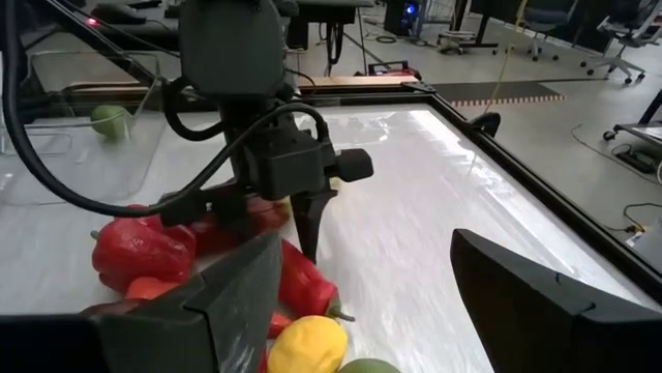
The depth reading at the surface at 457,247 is 101 mm.
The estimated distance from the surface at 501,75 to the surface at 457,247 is 4610 mm.
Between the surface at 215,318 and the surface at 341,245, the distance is 326 mm.
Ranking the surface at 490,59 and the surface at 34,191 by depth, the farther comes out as the surface at 490,59.
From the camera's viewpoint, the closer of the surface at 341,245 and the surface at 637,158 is the surface at 341,245.
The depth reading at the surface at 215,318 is 62 mm.
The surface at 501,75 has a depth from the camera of 4052 mm.
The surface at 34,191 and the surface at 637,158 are 3504 mm apart.
